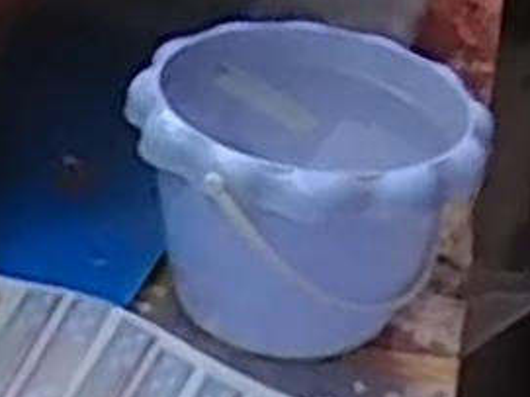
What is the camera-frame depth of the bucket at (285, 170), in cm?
65.6
